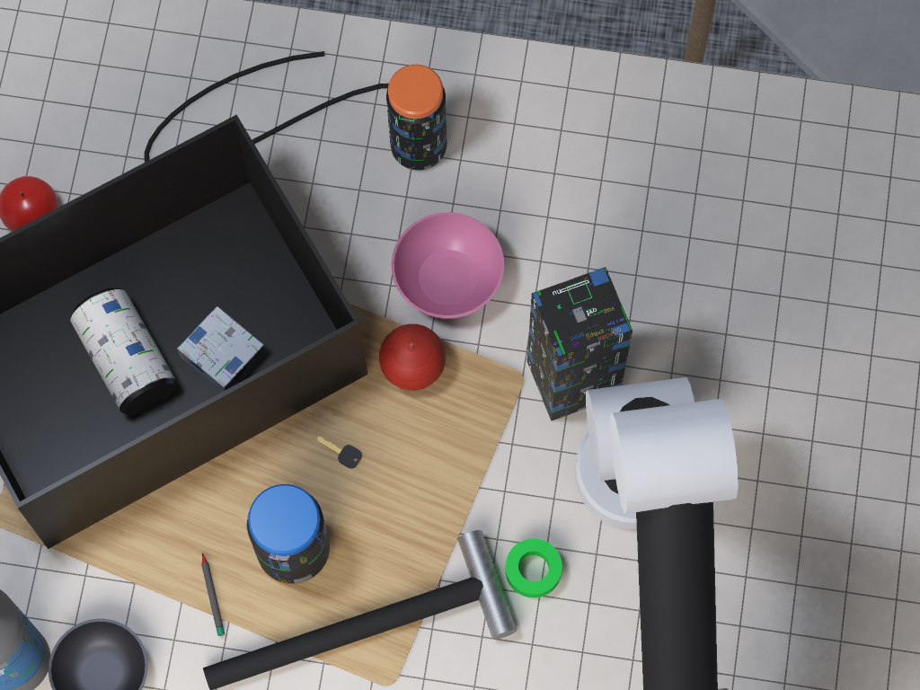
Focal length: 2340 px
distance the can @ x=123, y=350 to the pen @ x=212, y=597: 0.3 metres
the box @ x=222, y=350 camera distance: 2.5 metres
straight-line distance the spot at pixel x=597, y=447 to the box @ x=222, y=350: 0.4 metres
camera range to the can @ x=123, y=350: 2.4 metres
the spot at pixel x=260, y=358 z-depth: 2.5 metres
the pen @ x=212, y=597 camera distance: 2.4 metres
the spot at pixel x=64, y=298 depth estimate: 2.5 metres
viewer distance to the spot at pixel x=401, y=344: 2.4 metres
